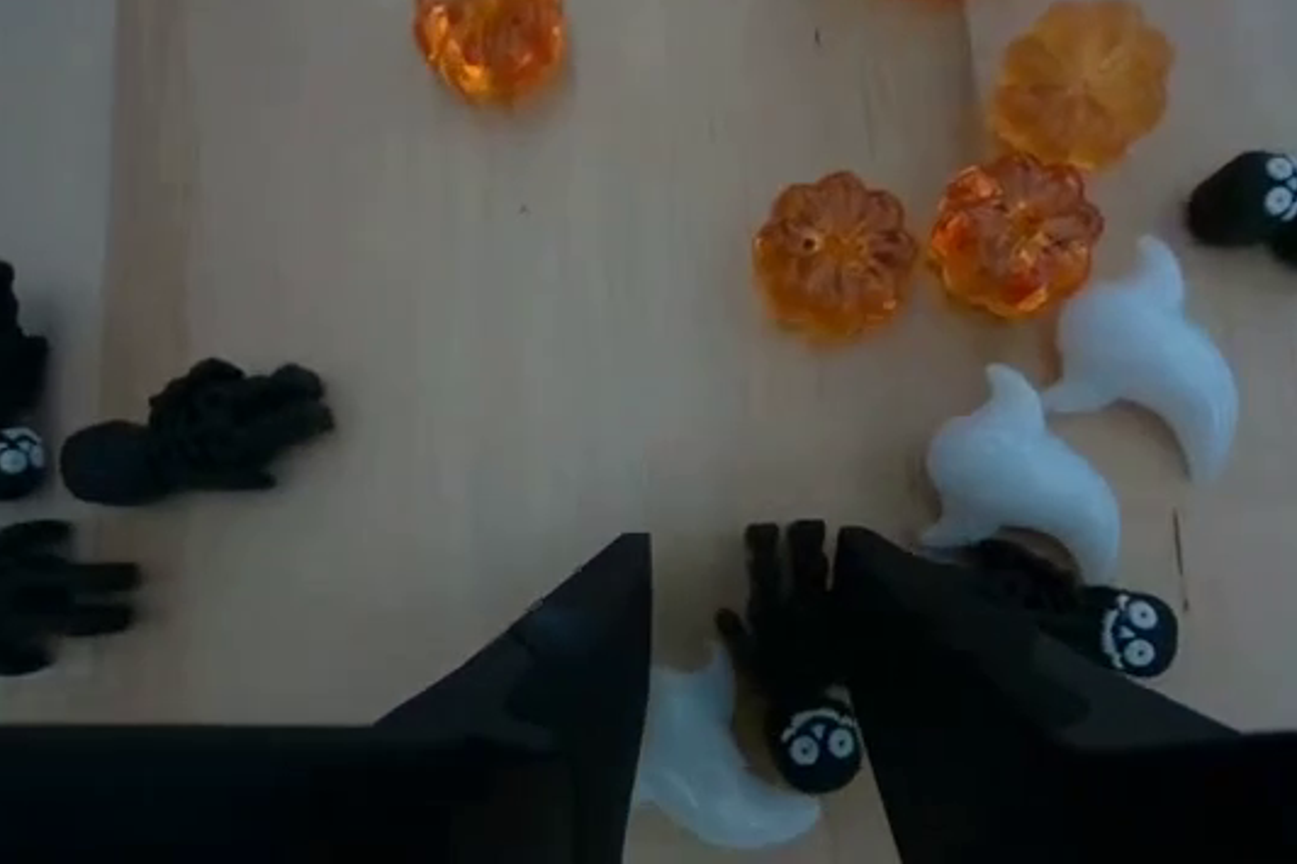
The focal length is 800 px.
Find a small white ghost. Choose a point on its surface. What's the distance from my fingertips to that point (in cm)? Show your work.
Where the fingertips would meet: at (740, 564), depth: about 10.9 cm
Small white ghost: at (1137, 356), depth: about 10.8 cm
Forward = object depth - fingertip depth = 10.8 - 10.9 = -0.1 cm
Right of the fingertips: about 5.4 cm
Down from the fingertips: about -2.8 cm
Total distance = sqrt(forward^2 + right^2 + down^2) = sqrt((-0.1)^2 + 5.4^2 + (-2.8)^2) = 6.1 cm
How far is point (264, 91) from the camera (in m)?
0.124
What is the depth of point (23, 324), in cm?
12.0
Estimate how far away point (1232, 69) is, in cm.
12.2
